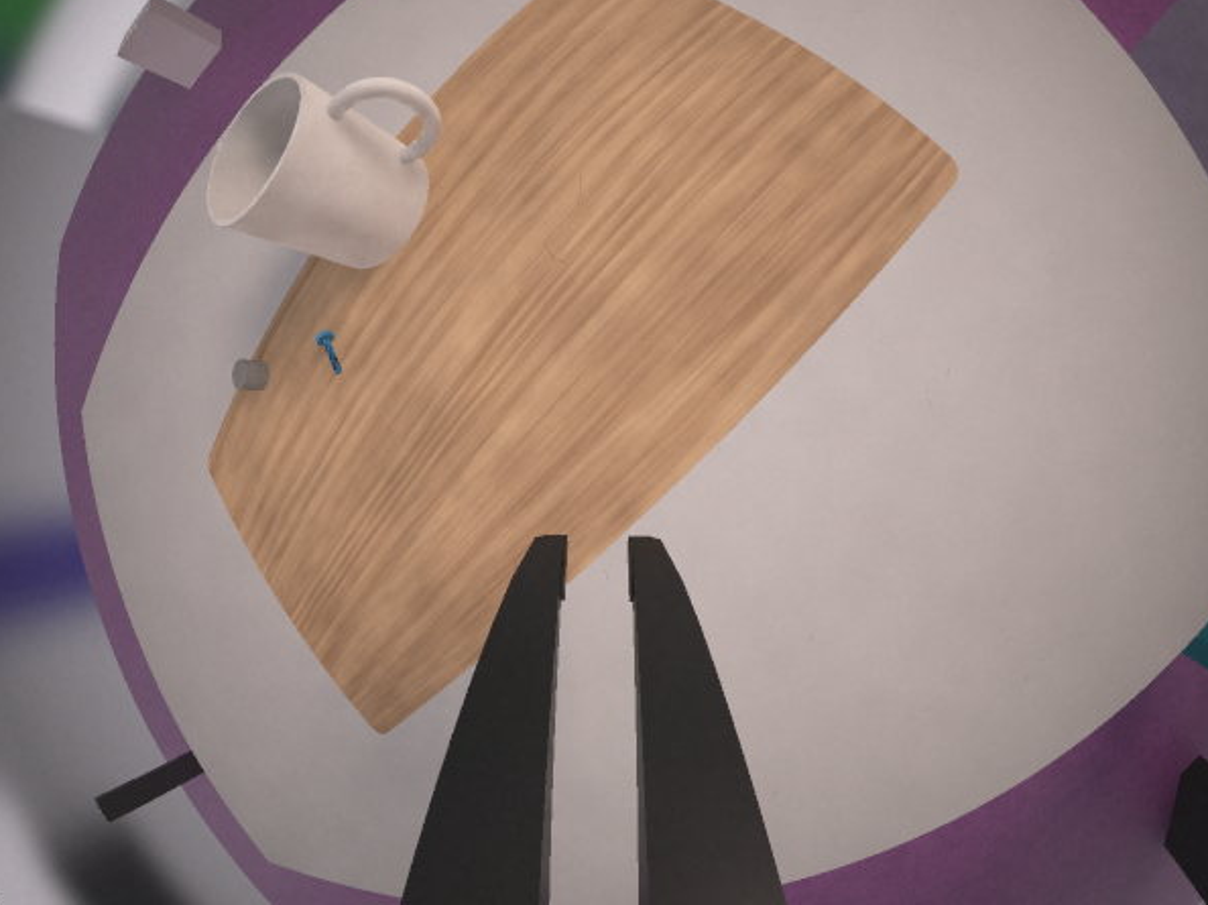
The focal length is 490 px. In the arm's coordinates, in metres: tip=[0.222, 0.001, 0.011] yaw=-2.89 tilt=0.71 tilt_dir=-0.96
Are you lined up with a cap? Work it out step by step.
Cap: pixel (251, 375)
Going straight down, the gripper lands at: (656, 487)
Gap right in the picture: about -0.269 m
Gap up in the picture: about 0.053 m
Picture right, in the arm's axes = (cos(yaw), sin(yaw)) = (cos(-2.89), sin(-2.89)) = (-0.969, -0.249)
Picture up, in the arm's axes = (-sin(yaw), cos(yaw)) = (0.249, -0.969)
Move = gap right * picture right + gap up * picture up = -0.269 * (-0.969, -0.249) + 0.053 * (0.249, -0.969) = (0.274, 0.016) m
Goal = tip + move = (0.222, 0.001) + (0.274, 0.016) = (0.496, 0.017) m
Length of the move = sqrt(0.274^2 + 0.016^2) = 0.274 m
Lined up (within 0.02 m)? 0.274 >= 0.02, so no
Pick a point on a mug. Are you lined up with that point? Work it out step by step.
Mug: pixel (324, 169)
Going straight down, the gripper lands at: (656, 487)
Gap right in the picture: about -0.136 m
Gap up in the picture: about 0.139 m
Picture right, in the arm's axes = (cos(yaw), sin(yaw)) = (cos(-2.89), sin(-2.89)) = (-0.969, -0.249)
Picture up, in the arm's axes = (-sin(yaw), cos(yaw)) = (0.249, -0.969)
Move = gap right * picture right + gap up * picture up = -0.136 * (-0.969, -0.249) + 0.139 * (0.249, -0.969) = (0.166, -0.101) m
Goal = tip + move = (0.222, 0.001) + (0.166, -0.101) = (0.388, -0.100) m
Length of the move = sqrt(0.166^2 + (-0.101)^2) = 0.194 m
Lined up (within 0.02 m)? 0.194 >= 0.02, so no
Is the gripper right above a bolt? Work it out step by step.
Bolt: pixel (324, 342)
Going straight down, the gripper lands at: (656, 487)
Gap right in the picture: about -0.199 m
Gap up in the picture: about 0.071 m
Picture right, in the arm's axes = (cos(yaw), sin(yaw)) = (cos(-2.89), sin(-2.89)) = (-0.969, -0.249)
Picture up, in the arm's axes = (-sin(yaw), cos(yaw)) = (0.249, -0.969)
Move = gap right * picture right + gap up * picture up = -0.199 * (-0.969, -0.249) + 0.071 * (0.249, -0.969) = (0.211, -0.019) m
Goal = tip + move = (0.222, 0.001) + (0.211, -0.019) = (0.433, -0.018) m
Length of the move = sqrt(0.211^2 + (-0.019)^2) = 0.212 m
Lined up (within 0.02 m)? 0.212 >= 0.02, so no
